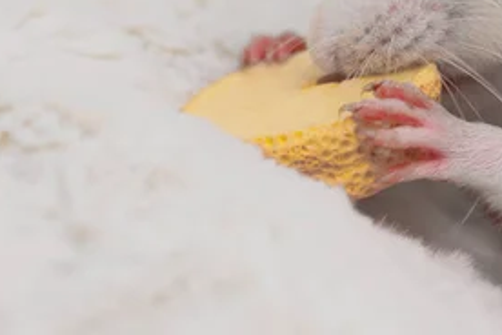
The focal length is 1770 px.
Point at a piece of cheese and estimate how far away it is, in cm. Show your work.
Position in the image: (302, 117)
Endpoints: (190, 101), (435, 99)
Size in the image = sqrt((435 - 190)^2 + (101 - 99)^2) = 245 px
True size: about 2.3 cm
Depth = focal length * true size / size in the image = 1770 * 2.3 / 245 = 16.6 cm
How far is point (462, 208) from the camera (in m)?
0.182
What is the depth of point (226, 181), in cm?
15.3
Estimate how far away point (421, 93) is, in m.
0.166
